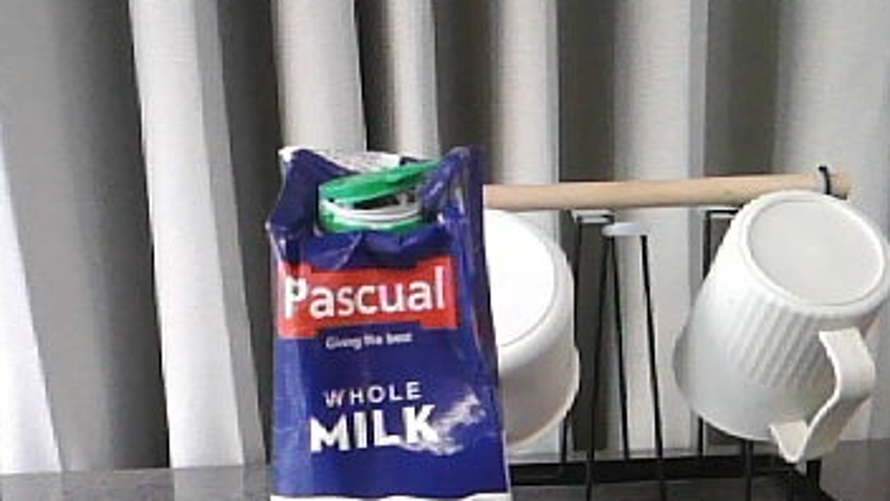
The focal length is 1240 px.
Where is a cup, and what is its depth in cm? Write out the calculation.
Position in the image: (772, 360)
Edge pixels: (741, 436), (848, 204)
Apparent size = √((848 − 741)² + (436 − 204)²) = 255 px
Physical size ≈ 11.8 cm
Distance from the camera = focal length × physical size / apparent size = 1240 × 11.8 / 255 = 57.4 cm
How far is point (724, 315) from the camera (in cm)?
56.2
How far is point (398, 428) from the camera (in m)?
0.34
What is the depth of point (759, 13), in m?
0.76
